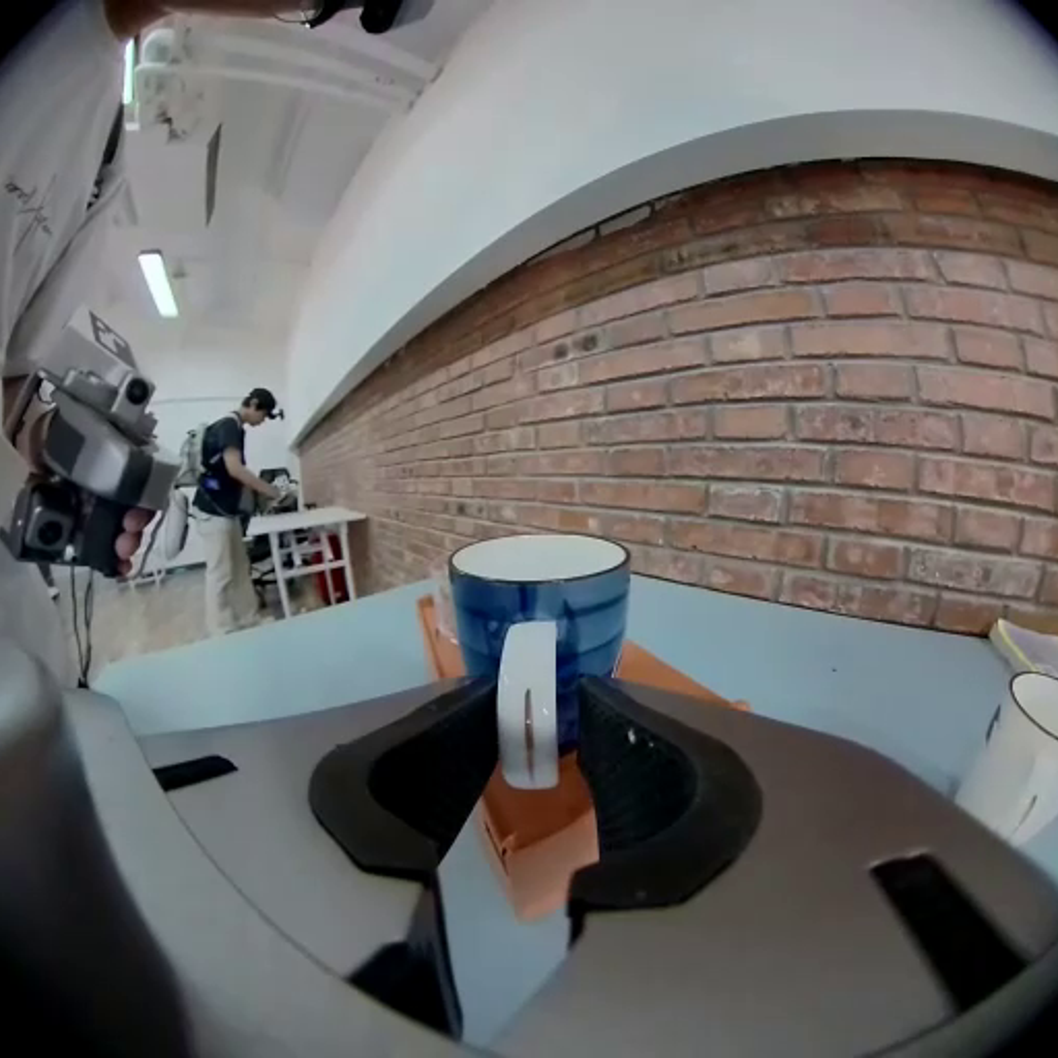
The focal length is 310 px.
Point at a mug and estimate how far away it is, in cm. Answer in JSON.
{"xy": [538, 600], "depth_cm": 10.9}
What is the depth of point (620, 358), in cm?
51.2
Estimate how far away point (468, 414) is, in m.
0.839
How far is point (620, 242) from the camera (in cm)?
45.6
